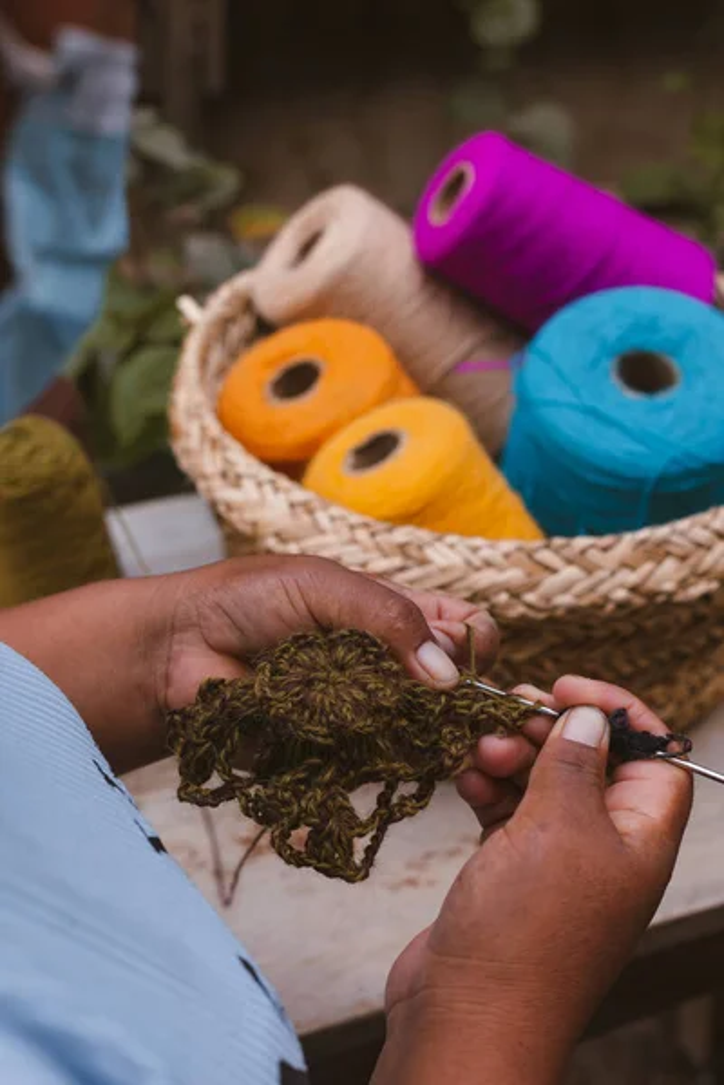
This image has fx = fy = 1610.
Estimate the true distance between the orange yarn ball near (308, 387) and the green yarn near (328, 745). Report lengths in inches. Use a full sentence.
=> The direct distance between the orange yarn ball near (308, 387) and the green yarn near (328, 745) works out to 10.9 in.
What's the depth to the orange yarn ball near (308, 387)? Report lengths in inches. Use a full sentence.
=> The z-distance from the camera to the orange yarn ball near (308, 387) is 30.0 in.
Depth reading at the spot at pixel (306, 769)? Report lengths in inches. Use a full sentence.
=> The distance between the lens and the spot at pixel (306, 769) is 20.6 in.
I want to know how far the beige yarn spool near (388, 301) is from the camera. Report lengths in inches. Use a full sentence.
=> The depth of the beige yarn spool near (388, 301) is 31.0 in.
